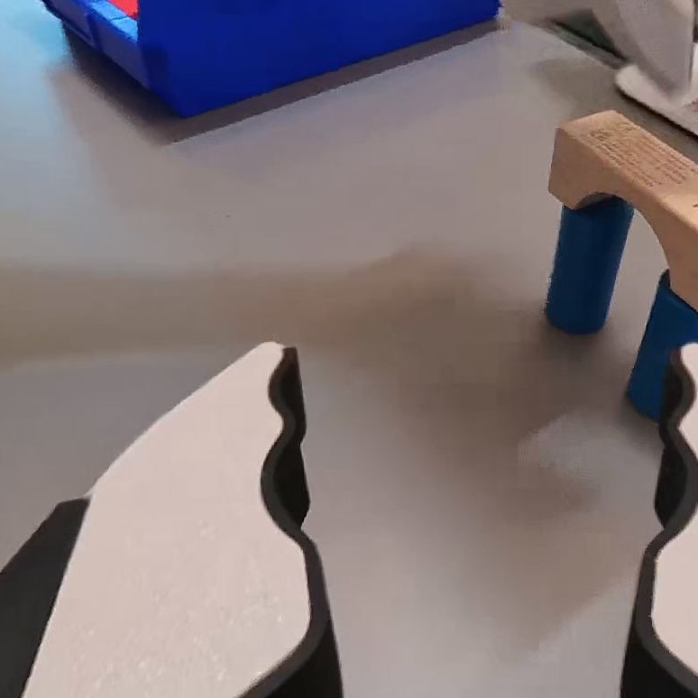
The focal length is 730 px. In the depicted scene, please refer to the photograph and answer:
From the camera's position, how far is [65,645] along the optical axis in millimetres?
76

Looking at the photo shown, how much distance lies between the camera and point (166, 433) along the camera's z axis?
0.351ft

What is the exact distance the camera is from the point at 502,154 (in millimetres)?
428

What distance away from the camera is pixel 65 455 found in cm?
29.6

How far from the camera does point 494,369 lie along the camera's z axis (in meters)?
0.308

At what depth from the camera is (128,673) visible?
72 mm
